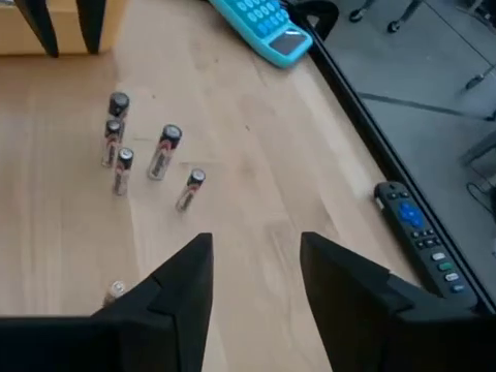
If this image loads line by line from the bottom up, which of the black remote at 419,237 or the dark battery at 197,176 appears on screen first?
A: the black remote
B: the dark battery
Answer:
A
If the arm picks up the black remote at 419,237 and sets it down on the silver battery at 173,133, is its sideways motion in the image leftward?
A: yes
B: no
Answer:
A
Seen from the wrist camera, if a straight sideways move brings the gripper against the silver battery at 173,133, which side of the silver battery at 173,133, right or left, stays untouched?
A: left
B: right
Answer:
A
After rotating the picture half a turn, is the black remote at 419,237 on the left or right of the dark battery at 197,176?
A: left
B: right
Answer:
A
